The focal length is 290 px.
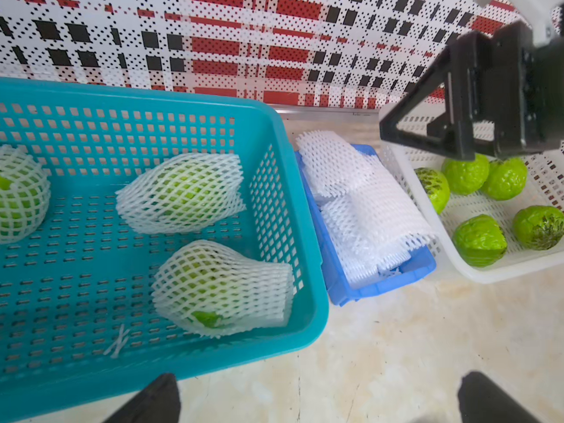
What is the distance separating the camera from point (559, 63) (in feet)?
0.477

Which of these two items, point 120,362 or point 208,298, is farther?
point 120,362

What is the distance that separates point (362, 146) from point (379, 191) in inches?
4.58

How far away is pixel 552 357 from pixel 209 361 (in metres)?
0.475

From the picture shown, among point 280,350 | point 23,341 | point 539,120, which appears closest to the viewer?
point 539,120

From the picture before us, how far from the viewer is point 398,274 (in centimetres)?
34.2

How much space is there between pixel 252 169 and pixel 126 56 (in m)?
0.241

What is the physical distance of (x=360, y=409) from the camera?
0.293 m

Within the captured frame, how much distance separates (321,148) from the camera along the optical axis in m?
0.367

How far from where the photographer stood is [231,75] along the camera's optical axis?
502 millimetres

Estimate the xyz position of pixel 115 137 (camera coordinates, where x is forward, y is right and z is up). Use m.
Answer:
(0.337, -0.173, 0.073)

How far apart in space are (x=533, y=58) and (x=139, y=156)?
36.7 centimetres

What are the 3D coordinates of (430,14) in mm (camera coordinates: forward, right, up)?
(476, 252, 312)

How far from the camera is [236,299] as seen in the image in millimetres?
250

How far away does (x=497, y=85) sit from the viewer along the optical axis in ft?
0.510

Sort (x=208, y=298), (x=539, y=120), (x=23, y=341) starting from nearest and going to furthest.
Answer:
(x=539, y=120), (x=208, y=298), (x=23, y=341)

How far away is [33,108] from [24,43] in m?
0.165

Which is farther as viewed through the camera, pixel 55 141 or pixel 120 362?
pixel 55 141

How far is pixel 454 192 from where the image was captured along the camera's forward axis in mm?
468

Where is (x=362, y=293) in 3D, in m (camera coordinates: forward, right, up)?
(0.298, 0.087, -0.082)

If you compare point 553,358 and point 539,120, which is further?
point 553,358

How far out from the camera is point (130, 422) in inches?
2.99

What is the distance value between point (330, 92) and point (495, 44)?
0.433 m
